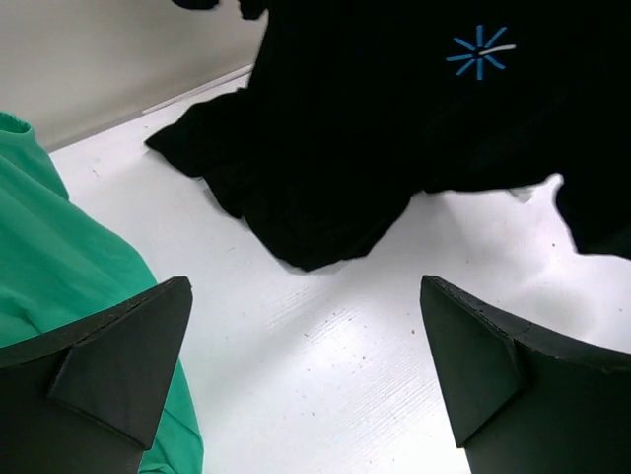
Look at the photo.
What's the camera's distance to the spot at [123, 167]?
54.8 centimeters

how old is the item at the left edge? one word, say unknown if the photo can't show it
unknown

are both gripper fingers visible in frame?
yes, both are

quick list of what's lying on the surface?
black fabric with a starburst logo, green fabric

